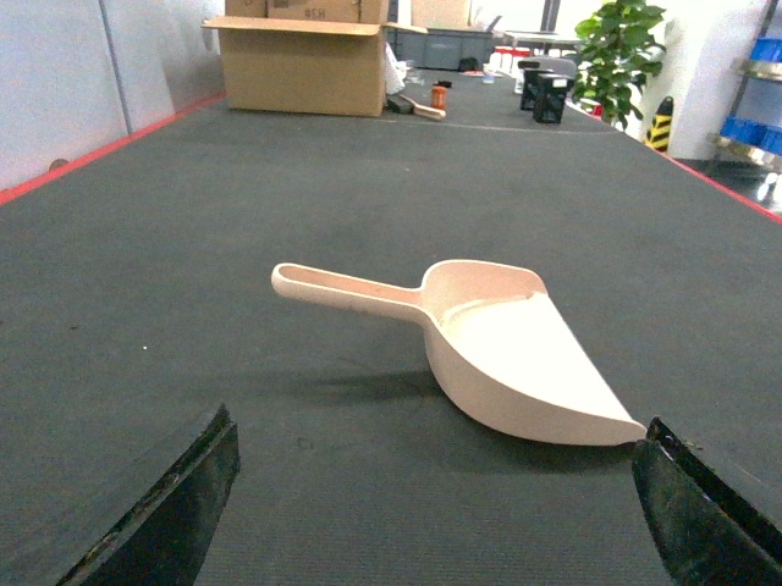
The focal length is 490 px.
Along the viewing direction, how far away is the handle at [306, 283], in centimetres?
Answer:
36.5cm
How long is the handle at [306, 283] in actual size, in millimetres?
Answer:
118mm
